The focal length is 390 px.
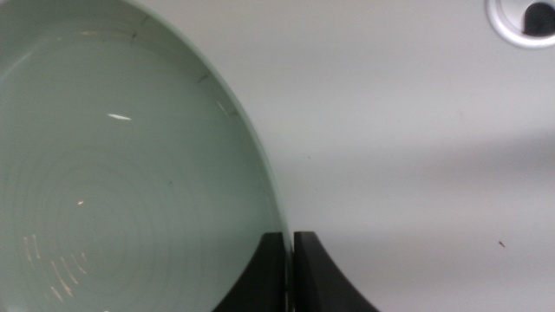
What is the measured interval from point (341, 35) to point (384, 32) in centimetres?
2.6

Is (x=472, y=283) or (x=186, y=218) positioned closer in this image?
(x=186, y=218)

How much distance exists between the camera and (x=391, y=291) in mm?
225

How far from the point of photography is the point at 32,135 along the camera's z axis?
0.16 metres

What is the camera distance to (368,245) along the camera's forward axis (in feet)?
0.75

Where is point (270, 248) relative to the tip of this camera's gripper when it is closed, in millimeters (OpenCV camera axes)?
(-8, -9, -17)

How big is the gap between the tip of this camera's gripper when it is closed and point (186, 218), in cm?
5.3

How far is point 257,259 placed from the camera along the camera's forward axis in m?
0.10

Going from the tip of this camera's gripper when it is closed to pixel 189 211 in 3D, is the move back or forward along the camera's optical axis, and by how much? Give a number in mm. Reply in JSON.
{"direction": "forward", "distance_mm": 33}

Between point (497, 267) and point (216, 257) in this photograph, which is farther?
point (497, 267)

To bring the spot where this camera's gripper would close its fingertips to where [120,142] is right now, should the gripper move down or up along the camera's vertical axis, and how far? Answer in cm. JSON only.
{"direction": "up", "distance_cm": 3.8}

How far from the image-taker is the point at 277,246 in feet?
0.34

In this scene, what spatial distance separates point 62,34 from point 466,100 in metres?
0.21

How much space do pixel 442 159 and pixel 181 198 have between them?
15.6cm

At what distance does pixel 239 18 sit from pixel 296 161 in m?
0.09

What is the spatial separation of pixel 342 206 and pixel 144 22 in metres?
0.16

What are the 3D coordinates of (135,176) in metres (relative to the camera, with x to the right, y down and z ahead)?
(-0.053, 0.007, 0.154)

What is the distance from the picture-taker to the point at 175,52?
233 mm

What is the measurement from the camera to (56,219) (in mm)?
161

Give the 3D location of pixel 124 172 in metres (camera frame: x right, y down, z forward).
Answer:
(-0.058, 0.005, 0.154)

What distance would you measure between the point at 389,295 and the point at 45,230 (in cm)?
17.9

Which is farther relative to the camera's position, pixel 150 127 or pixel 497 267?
pixel 497 267

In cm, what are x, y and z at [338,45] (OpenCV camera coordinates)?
(4.0, -6.8, 23.6)

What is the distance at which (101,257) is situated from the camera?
0.522 ft

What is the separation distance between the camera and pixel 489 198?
22.6 centimetres
